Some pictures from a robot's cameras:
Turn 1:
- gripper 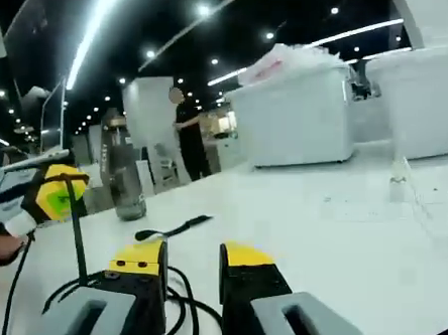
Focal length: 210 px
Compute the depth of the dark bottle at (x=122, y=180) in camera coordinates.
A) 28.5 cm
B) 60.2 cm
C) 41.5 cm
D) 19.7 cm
C)
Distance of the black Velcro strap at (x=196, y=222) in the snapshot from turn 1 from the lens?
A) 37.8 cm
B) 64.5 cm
A)
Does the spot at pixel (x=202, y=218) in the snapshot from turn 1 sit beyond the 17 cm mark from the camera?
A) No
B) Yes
B)
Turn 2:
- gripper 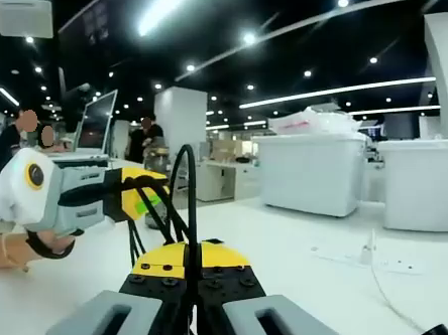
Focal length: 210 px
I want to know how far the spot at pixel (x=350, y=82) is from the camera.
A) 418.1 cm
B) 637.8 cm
A)
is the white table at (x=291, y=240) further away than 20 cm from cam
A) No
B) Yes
B)
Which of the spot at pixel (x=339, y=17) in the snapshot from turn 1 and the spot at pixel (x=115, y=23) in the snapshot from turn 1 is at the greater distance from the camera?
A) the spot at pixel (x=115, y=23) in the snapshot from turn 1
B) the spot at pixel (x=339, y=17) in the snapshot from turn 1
B)
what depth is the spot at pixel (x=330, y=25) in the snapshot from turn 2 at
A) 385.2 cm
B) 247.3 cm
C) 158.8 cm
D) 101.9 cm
B)
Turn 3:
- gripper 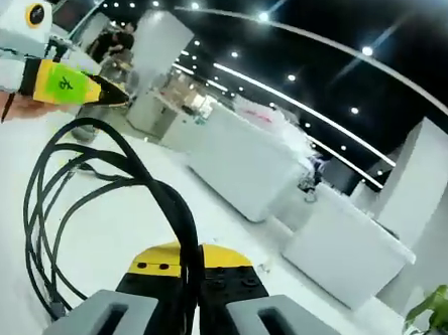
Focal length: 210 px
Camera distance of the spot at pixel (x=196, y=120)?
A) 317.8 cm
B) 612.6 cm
A)
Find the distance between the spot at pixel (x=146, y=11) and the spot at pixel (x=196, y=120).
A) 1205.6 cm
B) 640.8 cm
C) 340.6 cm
C)
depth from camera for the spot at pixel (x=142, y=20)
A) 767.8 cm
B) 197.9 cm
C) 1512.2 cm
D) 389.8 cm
D)
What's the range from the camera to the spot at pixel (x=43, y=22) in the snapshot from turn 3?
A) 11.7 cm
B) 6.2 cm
A)
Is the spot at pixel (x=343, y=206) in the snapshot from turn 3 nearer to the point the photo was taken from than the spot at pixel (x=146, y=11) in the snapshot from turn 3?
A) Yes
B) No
A)
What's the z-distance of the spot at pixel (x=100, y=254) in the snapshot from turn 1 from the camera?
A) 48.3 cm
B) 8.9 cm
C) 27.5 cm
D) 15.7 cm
C)
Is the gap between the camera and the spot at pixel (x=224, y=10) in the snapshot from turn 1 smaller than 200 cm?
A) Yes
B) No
B)
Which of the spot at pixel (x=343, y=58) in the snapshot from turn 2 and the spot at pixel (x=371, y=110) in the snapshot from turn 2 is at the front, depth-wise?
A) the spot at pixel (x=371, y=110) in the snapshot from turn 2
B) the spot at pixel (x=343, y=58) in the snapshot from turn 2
B)
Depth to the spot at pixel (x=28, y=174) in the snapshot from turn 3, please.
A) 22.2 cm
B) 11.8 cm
A)
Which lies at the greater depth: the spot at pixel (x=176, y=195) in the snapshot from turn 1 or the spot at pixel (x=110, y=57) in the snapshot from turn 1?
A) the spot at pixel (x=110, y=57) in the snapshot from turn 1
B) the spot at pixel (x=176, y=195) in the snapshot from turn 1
A)
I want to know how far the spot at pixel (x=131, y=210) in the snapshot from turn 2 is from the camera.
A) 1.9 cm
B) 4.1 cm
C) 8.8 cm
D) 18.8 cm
D)
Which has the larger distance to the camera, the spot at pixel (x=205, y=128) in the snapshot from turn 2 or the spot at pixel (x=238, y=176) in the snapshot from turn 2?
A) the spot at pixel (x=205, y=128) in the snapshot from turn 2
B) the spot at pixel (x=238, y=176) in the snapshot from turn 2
A)
